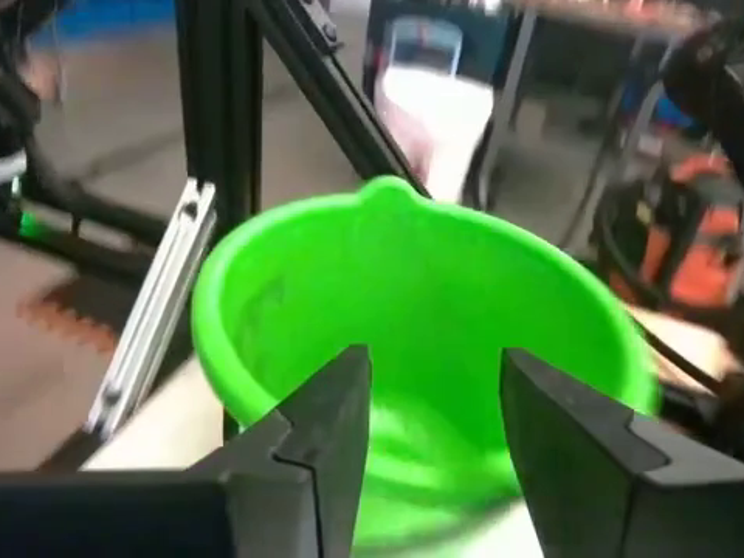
1. How far ahead of the fingertips is the bucket at (402, 341), measured along the gripper's pointing direction?
14.7 cm
